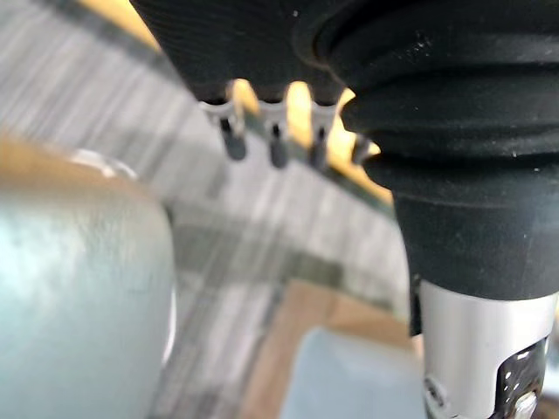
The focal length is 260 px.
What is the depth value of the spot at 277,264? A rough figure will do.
23 inches.
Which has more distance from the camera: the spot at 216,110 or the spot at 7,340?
The spot at 216,110.
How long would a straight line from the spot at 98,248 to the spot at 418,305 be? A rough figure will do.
5 inches.
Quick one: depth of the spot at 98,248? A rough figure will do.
4 inches.
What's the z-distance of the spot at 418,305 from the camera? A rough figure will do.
3 inches.
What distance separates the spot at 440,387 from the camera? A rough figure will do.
3 inches.
